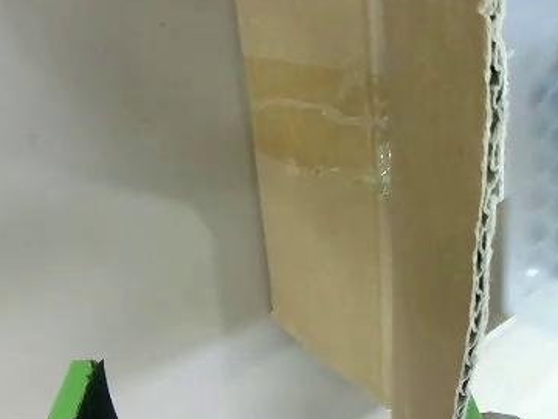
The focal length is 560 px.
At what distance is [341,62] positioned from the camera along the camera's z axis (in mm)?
196

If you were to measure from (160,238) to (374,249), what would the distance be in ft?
0.36

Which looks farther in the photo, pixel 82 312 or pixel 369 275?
pixel 82 312

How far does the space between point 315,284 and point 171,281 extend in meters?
0.07

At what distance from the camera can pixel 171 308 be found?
28.7 cm

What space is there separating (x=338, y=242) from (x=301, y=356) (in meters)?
0.14

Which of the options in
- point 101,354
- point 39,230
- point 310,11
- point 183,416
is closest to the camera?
point 310,11

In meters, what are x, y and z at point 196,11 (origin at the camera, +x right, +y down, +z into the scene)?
(-0.037, -0.091, 0.246)

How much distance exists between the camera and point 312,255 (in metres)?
0.26

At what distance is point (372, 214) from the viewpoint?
0.686 feet

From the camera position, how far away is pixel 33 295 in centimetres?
24.1

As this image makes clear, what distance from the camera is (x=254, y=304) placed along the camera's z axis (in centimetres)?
31.8

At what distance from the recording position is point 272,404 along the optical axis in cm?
35.2

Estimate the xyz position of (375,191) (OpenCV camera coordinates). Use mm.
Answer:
(36, -6, 204)

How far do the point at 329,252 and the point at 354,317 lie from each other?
0.102 ft

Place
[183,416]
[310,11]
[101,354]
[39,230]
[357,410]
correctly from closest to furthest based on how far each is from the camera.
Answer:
[310,11], [39,230], [101,354], [183,416], [357,410]

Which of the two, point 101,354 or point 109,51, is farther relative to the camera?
point 101,354

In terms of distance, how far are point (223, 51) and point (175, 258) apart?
10.5cm

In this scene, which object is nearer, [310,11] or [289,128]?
[310,11]

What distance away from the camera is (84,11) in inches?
8.55

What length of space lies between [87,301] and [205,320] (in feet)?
0.23

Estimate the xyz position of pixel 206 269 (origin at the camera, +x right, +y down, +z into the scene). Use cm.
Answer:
(-3.7, 3.1, 29.2)

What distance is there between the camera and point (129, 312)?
273 mm
